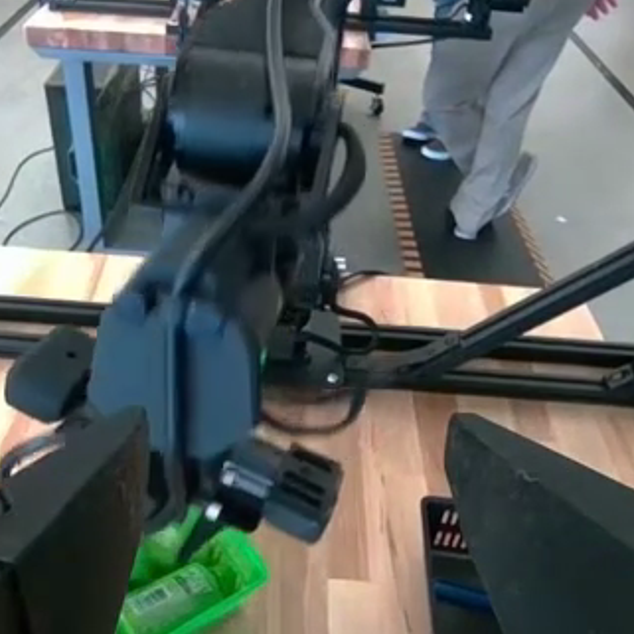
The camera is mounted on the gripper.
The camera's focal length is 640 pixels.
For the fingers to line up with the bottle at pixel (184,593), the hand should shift 5.0cm left.
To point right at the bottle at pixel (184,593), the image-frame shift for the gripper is down.
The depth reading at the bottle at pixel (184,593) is 42.9cm.
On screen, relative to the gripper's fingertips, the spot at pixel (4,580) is lower.
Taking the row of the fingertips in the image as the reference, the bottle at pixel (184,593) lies below it.
